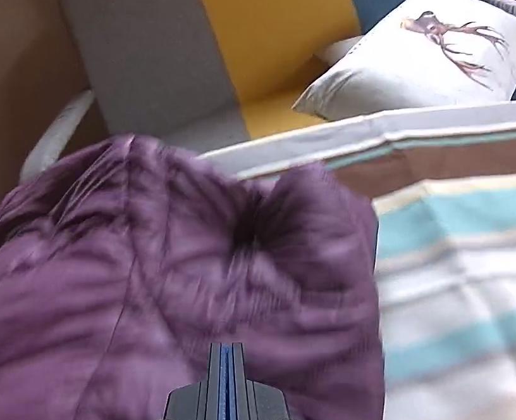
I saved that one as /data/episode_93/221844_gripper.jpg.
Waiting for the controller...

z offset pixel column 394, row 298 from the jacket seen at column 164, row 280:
44 millimeters
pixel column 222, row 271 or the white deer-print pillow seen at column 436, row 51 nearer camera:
Pixel column 222, row 271
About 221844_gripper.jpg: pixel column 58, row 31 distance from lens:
1174 millimeters
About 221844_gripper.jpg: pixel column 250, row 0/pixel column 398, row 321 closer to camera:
Pixel column 398, row 321
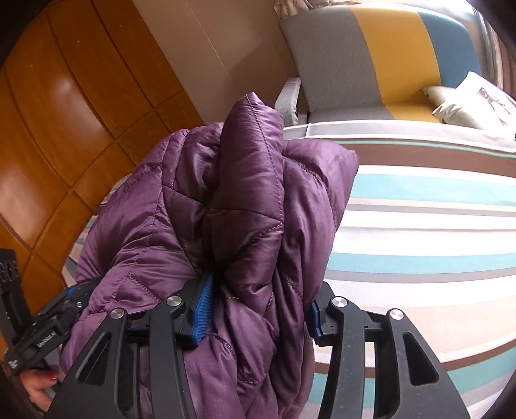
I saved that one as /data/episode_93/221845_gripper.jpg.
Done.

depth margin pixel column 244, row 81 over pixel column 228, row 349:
1090 millimeters
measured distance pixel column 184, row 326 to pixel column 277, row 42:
1363 millimeters
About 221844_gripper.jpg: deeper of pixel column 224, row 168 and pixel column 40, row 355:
Pixel column 224, row 168
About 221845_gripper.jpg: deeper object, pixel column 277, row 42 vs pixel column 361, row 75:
Pixel column 277, row 42
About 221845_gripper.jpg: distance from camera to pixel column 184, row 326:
67 millimeters
